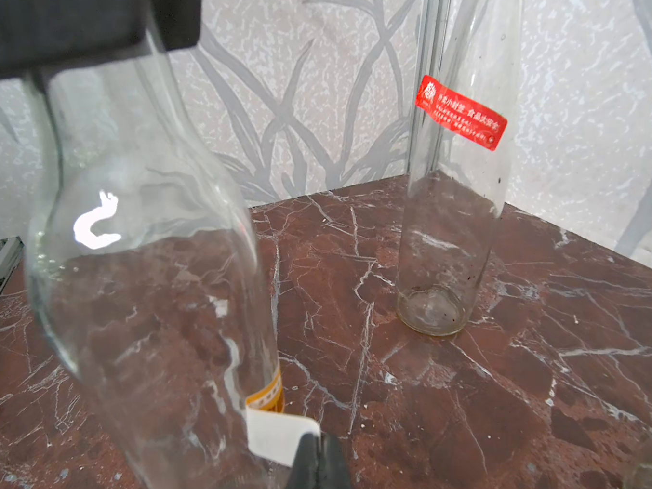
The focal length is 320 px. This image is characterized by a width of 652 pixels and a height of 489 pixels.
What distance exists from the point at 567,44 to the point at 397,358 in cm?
45.8

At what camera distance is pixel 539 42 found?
1.581 feet

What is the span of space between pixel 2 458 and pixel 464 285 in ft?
1.206

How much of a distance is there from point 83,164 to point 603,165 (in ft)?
1.846

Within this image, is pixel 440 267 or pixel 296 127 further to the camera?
pixel 296 127

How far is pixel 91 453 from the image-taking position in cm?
21.9

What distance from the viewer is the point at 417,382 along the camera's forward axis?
266 millimetres

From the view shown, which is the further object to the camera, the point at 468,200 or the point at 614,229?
the point at 614,229

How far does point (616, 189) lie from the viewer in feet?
1.422

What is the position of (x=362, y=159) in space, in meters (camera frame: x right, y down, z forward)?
(0.073, -0.163, 0.686)

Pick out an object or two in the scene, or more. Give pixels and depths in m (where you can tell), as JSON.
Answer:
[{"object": "yellow label", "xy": [265, 396], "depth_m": 0.097}, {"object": "clear glass bottle", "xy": [145, 270]}]

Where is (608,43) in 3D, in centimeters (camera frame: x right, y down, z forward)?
(34.1, -22.5, 41.5)

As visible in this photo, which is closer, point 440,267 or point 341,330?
point 440,267

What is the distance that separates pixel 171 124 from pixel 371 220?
44.0 cm

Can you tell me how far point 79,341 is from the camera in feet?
0.236

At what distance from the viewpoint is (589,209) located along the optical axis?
46.2 cm

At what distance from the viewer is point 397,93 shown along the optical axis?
0.658m

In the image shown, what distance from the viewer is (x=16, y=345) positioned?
0.991 feet
